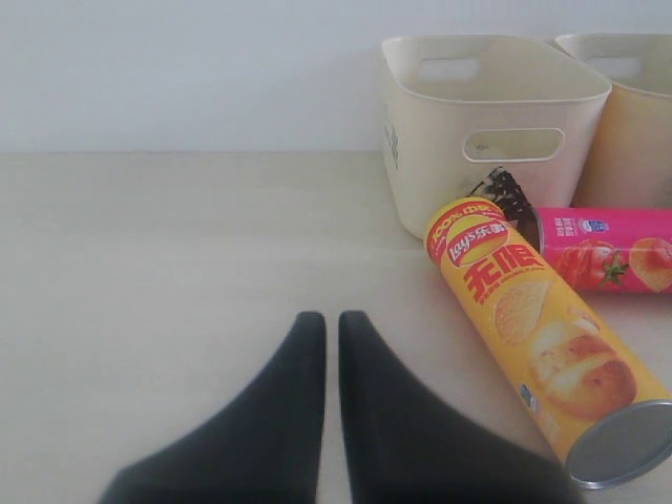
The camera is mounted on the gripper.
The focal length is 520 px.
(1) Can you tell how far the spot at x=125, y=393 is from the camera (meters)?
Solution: about 0.357 meters
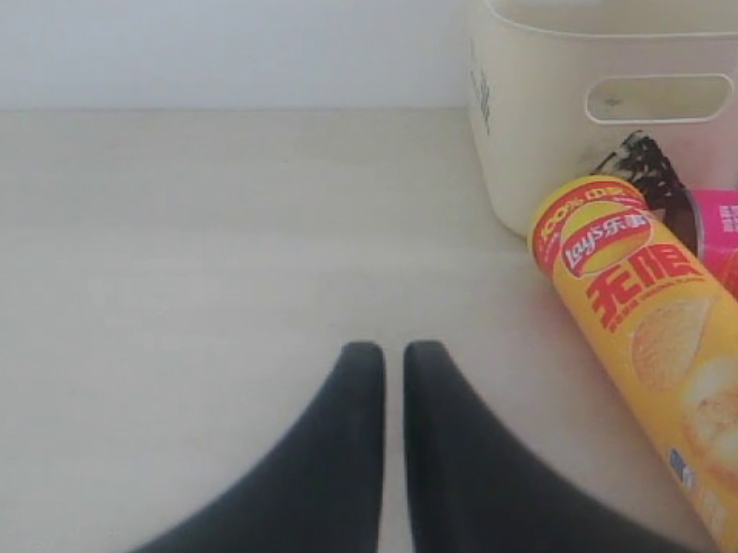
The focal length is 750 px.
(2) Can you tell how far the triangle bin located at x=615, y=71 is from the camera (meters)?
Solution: about 0.401 meters
